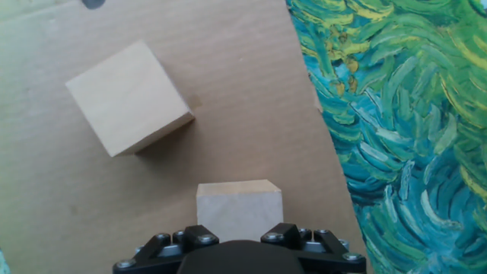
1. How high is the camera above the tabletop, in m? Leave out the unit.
0.305
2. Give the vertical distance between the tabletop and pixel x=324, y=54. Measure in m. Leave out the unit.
0.000
